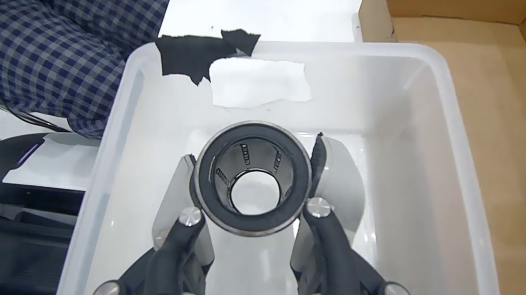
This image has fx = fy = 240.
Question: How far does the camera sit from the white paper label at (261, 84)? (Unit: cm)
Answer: 17.4 cm

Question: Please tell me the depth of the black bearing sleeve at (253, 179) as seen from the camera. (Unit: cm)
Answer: 21.7 cm

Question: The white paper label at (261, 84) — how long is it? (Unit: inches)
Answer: 2.8 in

